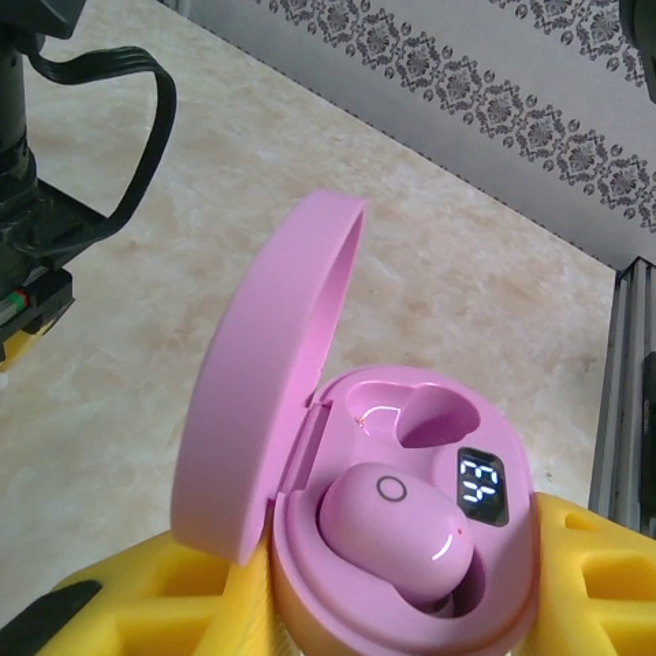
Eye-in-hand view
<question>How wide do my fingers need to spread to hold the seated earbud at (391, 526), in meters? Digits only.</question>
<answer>0.013</answer>
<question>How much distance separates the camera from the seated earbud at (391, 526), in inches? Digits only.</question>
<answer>2.6</answer>
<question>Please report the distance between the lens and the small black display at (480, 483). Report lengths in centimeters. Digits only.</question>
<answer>8.5</answer>
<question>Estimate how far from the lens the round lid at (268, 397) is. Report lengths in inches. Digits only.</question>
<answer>2.3</answer>
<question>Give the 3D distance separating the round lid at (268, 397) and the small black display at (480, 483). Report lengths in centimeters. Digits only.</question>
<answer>4.1</answer>
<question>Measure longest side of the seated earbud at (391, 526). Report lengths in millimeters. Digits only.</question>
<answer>20</answer>
